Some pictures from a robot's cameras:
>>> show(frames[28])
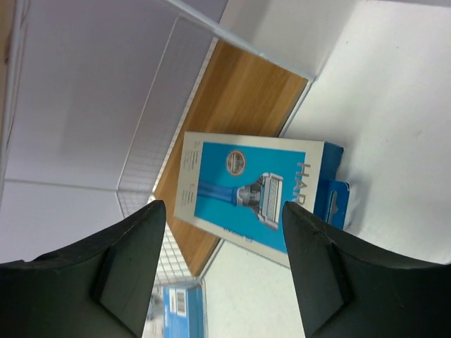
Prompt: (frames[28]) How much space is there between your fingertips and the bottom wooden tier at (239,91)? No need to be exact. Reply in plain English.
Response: I estimate 238 millimetres.

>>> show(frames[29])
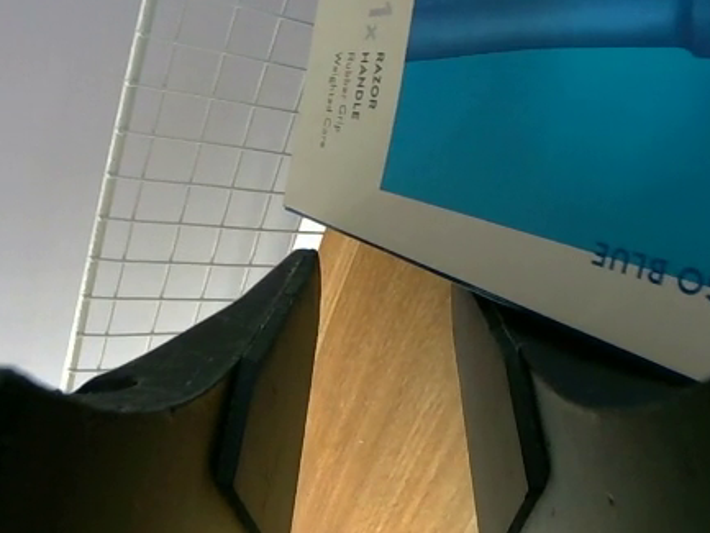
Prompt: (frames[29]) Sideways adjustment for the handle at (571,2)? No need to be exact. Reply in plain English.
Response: It comes to 30 millimetres right.

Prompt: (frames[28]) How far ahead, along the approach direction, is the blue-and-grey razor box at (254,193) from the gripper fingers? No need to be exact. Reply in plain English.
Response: 73 millimetres along the approach axis.

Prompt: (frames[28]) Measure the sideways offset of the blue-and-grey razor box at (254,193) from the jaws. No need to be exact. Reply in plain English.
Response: Just about 32 millimetres right.

